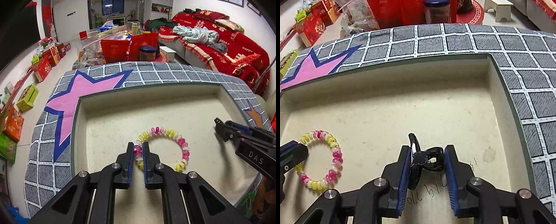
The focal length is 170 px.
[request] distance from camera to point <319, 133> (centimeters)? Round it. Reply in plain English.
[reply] Roughly 16 cm from the viewpoint.
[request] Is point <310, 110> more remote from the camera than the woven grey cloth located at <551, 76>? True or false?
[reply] true
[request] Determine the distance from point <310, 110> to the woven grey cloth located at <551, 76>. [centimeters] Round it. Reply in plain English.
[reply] Roughly 33 cm in a straight line.
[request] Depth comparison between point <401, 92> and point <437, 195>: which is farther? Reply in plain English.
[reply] That would be point <401, 92>.
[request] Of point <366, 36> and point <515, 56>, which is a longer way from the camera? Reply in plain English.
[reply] That's point <366, 36>.
